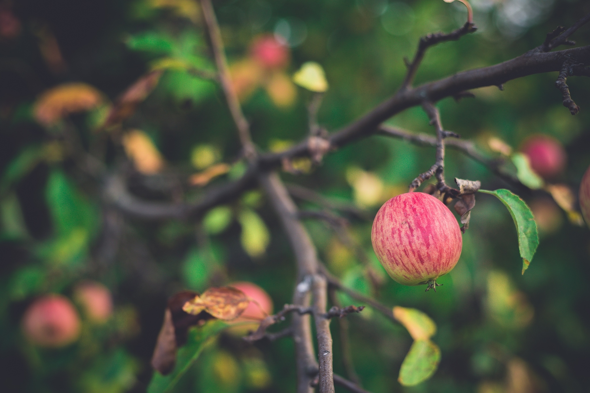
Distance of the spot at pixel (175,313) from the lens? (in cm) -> about 34.9 centimeters
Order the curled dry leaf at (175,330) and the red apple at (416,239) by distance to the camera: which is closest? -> the red apple
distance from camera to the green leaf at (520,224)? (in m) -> about 0.276 meters
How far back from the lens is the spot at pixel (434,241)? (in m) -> about 0.277 meters
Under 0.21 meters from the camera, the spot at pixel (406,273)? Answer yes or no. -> no
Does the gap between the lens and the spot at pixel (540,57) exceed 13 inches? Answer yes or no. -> no
